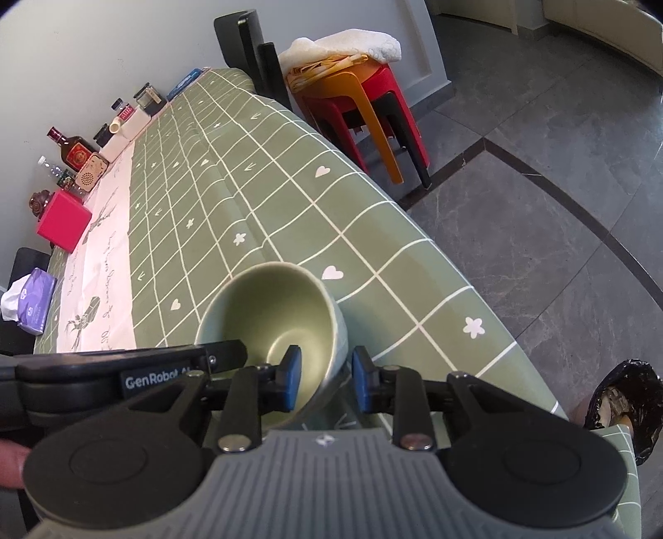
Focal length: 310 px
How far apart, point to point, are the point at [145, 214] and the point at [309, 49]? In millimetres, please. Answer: 643
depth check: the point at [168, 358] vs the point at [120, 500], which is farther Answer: point at [168, 358]
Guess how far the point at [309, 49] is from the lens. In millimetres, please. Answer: 687
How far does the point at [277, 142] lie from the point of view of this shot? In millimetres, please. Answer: 331
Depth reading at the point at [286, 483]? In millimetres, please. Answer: 45
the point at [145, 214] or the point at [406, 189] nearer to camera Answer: point at [145, 214]
